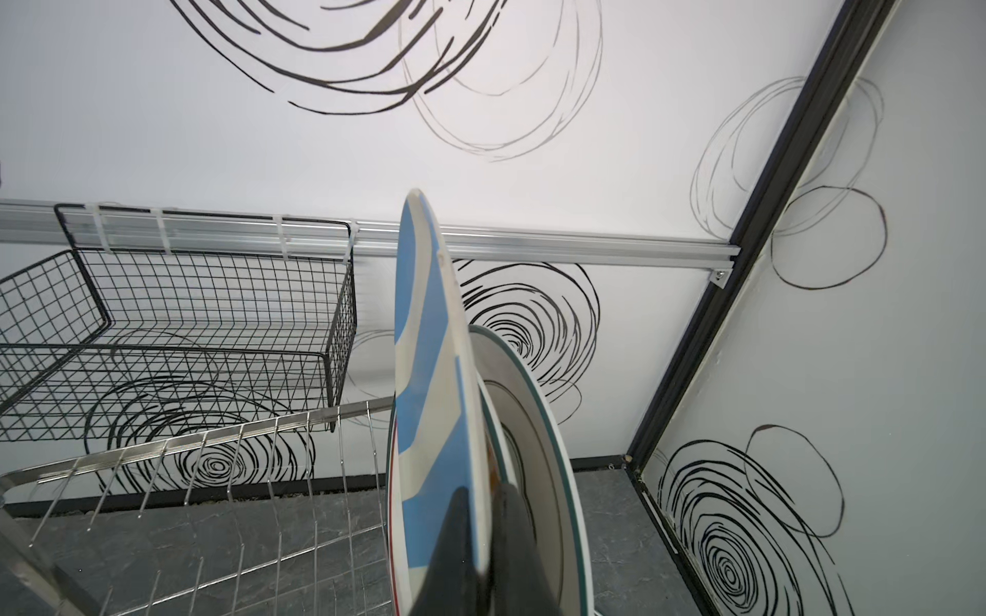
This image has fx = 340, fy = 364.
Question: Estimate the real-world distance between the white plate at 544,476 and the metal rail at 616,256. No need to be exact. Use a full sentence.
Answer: Going straight from the white plate at 544,476 to the metal rail at 616,256 covers 15 inches.

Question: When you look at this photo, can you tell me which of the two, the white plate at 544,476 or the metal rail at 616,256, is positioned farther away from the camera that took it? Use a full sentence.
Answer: Between the white plate at 544,476 and the metal rail at 616,256, the one lying at greater depth is the metal rail.

